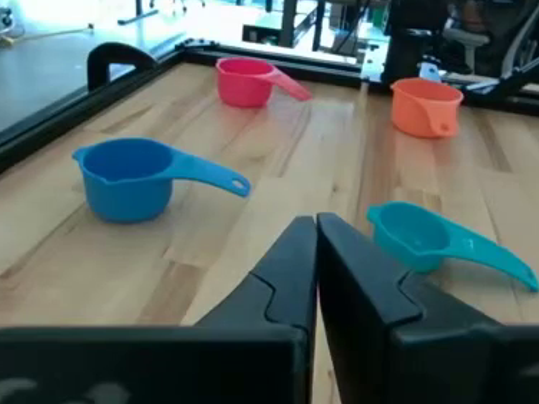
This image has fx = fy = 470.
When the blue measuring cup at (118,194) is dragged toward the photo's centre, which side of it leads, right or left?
Right
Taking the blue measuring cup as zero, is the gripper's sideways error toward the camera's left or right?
Right
